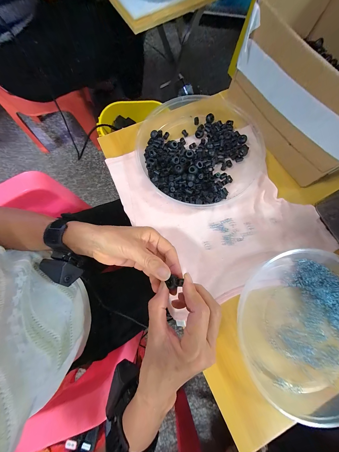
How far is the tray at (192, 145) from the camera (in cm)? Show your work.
Endpoints: (136, 149), (264, 149)
Actual size ~ 25.6 cm
Size in the image = 264 - 136 = 128 px
Focal length ~ 160 px
Distance = focal length * actual size / size in the image = 160 * 25.6 / 128 = 32.0 cm
